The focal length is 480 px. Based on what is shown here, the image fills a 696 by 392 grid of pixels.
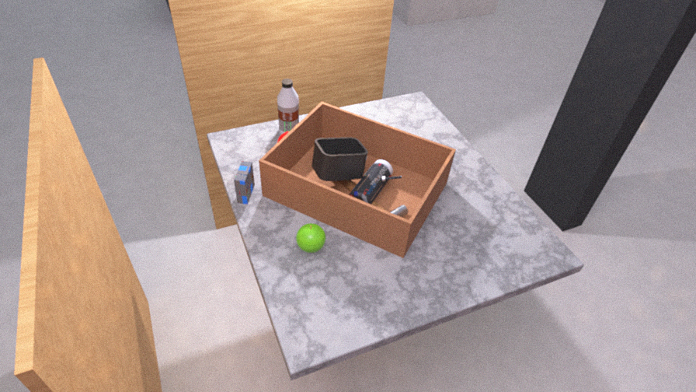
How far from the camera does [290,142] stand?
4.111ft

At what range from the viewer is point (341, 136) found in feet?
4.544

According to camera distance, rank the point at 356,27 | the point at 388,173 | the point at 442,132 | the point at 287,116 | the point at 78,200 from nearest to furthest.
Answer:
1. the point at 78,200
2. the point at 388,173
3. the point at 287,116
4. the point at 442,132
5. the point at 356,27

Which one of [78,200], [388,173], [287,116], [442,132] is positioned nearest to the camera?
[78,200]

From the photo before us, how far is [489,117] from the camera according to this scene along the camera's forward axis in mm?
2824

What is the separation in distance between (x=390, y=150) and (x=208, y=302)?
3.234 ft

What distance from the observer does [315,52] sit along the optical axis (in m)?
1.702

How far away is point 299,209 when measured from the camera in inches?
47.21

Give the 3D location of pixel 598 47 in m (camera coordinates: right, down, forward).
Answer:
(0.936, -0.556, 1.789)

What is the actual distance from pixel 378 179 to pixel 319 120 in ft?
0.902

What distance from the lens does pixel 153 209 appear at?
7.097 feet

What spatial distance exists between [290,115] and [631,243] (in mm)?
1714

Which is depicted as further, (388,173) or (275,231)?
(388,173)

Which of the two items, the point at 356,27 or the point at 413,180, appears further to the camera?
the point at 356,27

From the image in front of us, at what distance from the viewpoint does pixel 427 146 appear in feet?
4.126

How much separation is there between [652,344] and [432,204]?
4.067ft

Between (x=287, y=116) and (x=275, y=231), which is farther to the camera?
(x=287, y=116)

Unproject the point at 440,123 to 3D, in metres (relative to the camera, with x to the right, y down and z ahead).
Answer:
(0.293, -0.229, 1.512)

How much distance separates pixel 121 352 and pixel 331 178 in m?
0.643

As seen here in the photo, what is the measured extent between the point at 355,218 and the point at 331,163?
0.153 m

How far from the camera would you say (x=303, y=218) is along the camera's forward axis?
119.1 centimetres

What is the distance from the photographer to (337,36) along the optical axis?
5.562ft

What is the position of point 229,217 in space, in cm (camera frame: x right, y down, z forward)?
(-51.5, 9.3, 208.0)
